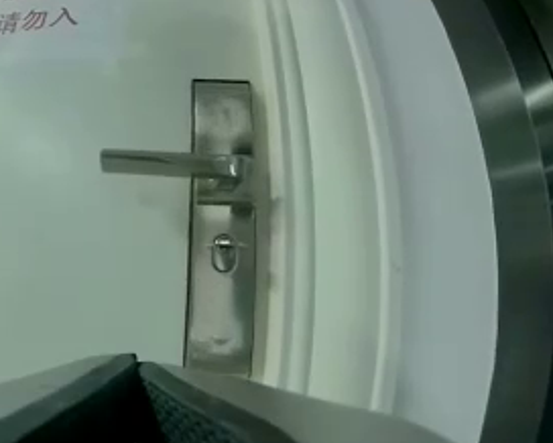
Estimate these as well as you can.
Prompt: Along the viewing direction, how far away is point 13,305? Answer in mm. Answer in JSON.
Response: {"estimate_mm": 241}

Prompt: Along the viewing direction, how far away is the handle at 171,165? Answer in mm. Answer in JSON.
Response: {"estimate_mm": 258}

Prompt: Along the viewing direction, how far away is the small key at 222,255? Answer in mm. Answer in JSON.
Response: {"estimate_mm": 321}

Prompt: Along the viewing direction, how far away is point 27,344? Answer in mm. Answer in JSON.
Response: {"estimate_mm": 241}

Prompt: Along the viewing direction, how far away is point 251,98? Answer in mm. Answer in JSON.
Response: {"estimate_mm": 368}

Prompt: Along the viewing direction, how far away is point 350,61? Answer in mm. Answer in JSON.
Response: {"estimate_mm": 360}

